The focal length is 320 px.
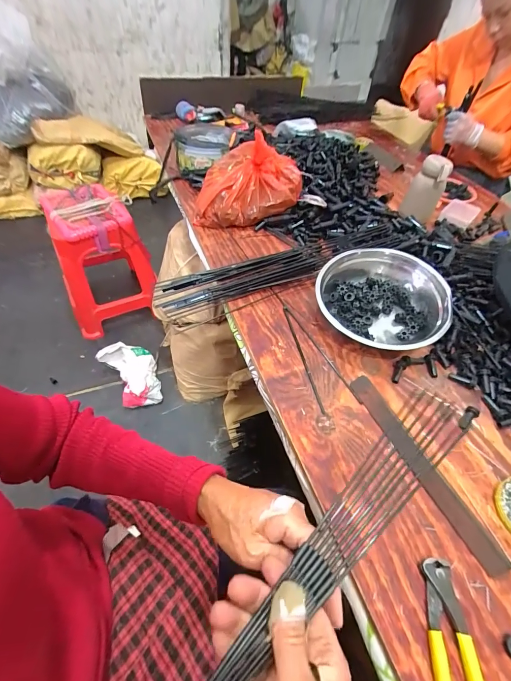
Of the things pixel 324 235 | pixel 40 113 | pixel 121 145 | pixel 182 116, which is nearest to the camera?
pixel 324 235

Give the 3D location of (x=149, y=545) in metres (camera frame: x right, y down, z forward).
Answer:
(-0.146, 0.282, 0.435)

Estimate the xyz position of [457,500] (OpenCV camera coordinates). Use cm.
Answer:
(25.2, 19.9, 39.4)

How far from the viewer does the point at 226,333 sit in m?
1.013

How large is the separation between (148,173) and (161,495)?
2346 millimetres

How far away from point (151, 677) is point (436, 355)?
57.1 centimetres

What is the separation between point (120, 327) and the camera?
1486mm

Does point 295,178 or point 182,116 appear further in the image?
point 182,116

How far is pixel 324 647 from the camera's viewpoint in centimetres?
22.4

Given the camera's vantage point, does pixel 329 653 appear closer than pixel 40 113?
Yes

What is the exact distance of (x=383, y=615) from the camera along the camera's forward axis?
32.8cm

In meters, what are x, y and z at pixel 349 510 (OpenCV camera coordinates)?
(0.085, 0.154, 0.287)

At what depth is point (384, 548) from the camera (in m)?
0.360

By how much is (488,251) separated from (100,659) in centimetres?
98.2

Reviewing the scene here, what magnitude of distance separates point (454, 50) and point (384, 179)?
0.621m

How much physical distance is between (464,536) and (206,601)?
1.067 feet

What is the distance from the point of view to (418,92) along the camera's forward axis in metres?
1.207

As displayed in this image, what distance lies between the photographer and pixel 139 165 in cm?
216.6

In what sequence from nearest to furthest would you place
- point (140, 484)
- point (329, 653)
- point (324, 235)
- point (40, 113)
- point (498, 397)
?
point (329, 653) → point (140, 484) → point (498, 397) → point (324, 235) → point (40, 113)

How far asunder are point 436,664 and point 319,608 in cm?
16.9

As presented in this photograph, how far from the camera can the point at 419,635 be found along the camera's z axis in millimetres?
320

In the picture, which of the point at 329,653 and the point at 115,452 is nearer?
the point at 329,653

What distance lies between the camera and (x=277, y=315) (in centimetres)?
58.7
